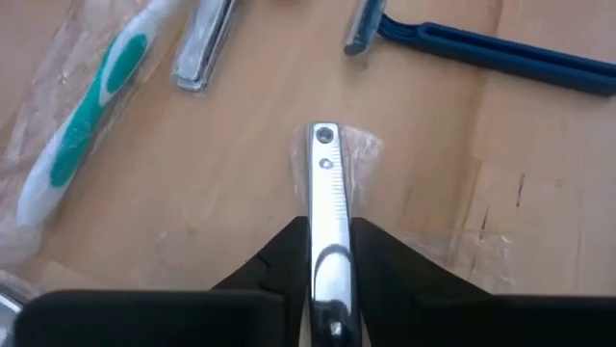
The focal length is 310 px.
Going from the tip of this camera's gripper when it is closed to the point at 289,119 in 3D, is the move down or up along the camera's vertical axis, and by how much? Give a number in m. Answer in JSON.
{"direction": "up", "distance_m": 0.042}

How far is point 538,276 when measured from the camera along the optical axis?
0.104m

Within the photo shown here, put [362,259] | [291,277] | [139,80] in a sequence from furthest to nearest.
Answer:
[139,80], [362,259], [291,277]

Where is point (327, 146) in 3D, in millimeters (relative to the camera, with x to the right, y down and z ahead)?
(8, -10, 113)

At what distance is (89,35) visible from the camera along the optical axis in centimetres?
14.6

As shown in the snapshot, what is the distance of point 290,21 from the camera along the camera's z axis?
14.5cm

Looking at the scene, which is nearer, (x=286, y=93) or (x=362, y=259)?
(x=362, y=259)

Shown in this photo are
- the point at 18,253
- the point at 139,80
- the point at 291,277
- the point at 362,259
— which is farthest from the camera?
the point at 139,80

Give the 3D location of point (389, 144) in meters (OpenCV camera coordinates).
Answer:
(0.033, -0.012, 0.122)

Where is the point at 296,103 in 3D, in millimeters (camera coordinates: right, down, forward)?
(-3, -30, 129)

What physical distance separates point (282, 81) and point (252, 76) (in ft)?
0.044

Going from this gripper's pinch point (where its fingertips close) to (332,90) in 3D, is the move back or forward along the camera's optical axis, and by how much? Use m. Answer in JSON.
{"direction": "forward", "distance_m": 0.022}

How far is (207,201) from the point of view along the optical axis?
0.382ft

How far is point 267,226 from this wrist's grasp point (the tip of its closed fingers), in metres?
0.025

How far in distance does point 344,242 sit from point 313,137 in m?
0.040

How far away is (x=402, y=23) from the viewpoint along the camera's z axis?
0.142 meters

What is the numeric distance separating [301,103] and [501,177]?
0.083 metres

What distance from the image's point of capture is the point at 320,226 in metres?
0.101

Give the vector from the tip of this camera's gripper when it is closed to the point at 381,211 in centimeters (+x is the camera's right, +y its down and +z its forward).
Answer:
(1.7, -0.5, 0.4)

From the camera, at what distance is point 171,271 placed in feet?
0.356

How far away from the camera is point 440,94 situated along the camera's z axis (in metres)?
0.129

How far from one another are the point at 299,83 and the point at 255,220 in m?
0.061

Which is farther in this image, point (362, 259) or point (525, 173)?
point (525, 173)

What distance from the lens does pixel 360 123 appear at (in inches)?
4.94

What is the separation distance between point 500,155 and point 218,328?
123 mm

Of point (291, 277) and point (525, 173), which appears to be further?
point (525, 173)
